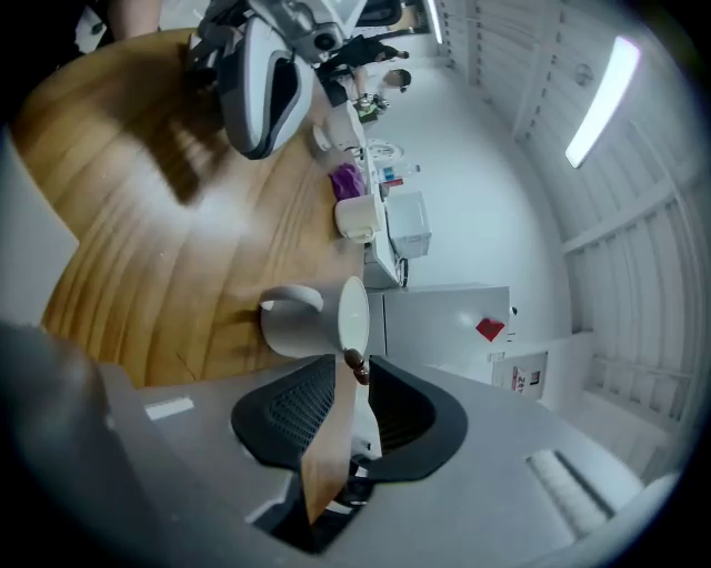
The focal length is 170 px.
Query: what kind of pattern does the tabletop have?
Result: it has streaky wood grain with lighter and darker brown bands.
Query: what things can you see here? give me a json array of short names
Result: ["white mugs", "wooden table", "purple cloth", "fridge", "ceiling light", "black gripper fingers", "robot arm", "people"]
Query: At what distance from the camera does the point at (x=357, y=363) appear in inches? Number only.
Result: 4.0
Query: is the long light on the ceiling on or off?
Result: switched on
